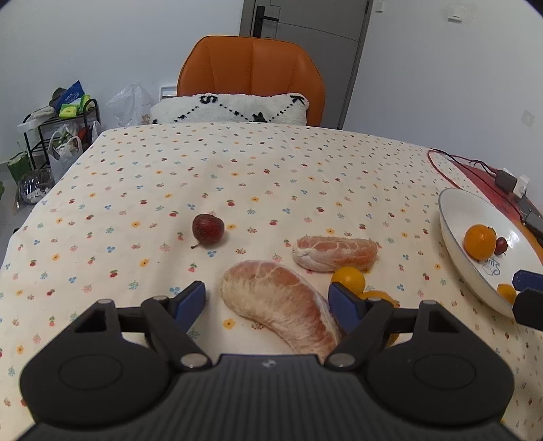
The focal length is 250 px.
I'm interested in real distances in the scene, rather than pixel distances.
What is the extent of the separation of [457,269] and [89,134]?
1.937 metres

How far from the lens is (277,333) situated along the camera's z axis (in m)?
0.149

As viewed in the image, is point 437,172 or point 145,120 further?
point 145,120

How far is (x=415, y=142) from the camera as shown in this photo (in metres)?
1.142

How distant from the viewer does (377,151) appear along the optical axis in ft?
1.339

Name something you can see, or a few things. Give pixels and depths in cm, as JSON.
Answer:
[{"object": "dark red fruit", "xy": [208, 228], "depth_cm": 18.7}, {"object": "white pillow", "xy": [231, 109], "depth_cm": 65.6}, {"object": "white plate", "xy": [448, 234], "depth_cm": 19.6}, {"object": "large peeled pomelo segment", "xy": [278, 305], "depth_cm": 14.3}, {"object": "orange chair", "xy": [251, 64], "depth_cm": 73.2}]

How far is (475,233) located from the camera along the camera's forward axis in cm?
21.3

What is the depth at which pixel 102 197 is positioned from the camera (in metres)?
0.221

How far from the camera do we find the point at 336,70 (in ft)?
5.184

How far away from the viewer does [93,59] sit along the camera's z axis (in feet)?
3.740

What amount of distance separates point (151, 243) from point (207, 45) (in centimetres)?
74.9

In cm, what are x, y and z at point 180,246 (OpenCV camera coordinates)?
(-6.9, 1.5, 19.0)

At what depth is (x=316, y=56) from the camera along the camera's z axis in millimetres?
1492

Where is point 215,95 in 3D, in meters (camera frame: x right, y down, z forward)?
(-0.149, -0.373, 0.641)

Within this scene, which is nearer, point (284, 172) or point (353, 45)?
point (284, 172)

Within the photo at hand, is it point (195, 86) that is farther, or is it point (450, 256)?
point (195, 86)

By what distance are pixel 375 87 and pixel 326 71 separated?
0.400 m

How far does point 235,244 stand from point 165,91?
1.710 metres
